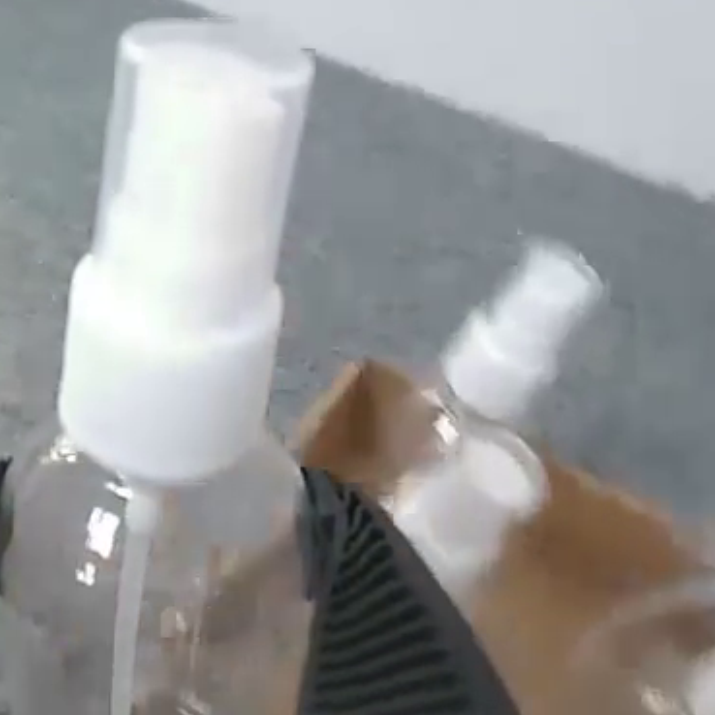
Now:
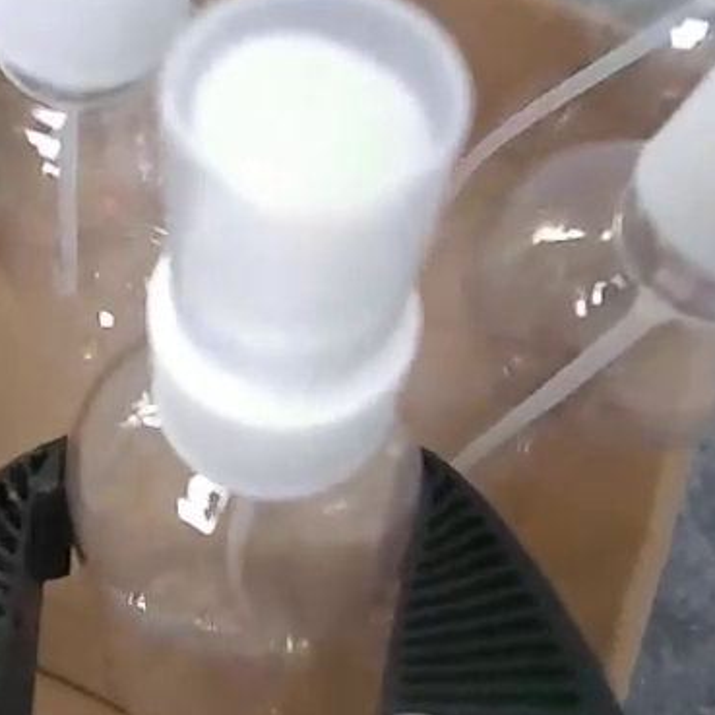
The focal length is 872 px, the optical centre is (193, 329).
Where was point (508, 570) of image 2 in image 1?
on the gripper
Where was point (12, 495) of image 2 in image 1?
on the gripper
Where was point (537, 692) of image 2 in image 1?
on the gripper
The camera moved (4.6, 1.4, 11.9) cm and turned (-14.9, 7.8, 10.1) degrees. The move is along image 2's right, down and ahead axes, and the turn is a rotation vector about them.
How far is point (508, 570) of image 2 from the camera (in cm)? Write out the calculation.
Match in image 1: it moves with the camera, so can't triangulate
Depth by eye ≈ 10.4 cm
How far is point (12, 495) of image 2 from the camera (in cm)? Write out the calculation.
Match in image 1: it moves with the camera, so can't triangulate
Depth by eye ≈ 12.1 cm
